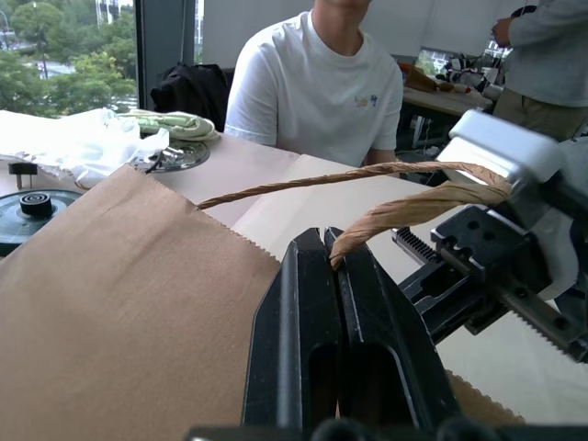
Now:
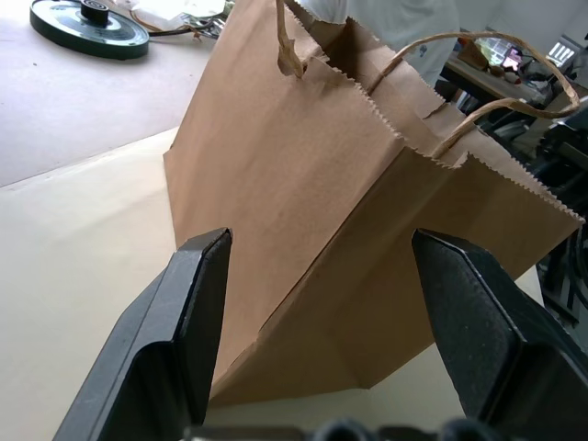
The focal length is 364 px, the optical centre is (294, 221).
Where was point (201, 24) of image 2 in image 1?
[152, 161]
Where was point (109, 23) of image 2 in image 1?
[54, 209]
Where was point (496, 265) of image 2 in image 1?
on the gripper
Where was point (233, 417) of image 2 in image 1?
out of view
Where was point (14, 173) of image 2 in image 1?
out of view
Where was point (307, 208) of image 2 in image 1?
out of view
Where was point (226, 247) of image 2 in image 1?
on the gripper
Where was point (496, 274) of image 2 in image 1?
on the gripper
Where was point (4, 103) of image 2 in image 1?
out of view
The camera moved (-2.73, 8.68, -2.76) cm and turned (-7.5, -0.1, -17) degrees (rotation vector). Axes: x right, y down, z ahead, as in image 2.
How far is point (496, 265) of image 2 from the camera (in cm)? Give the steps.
Same point in image 1: it moves with the camera, so can't triangulate
Depth ~ 7.5 cm
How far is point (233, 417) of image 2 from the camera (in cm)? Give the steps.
Same point in image 1: out of view, so can't triangulate
Depth ~ 16.3 cm
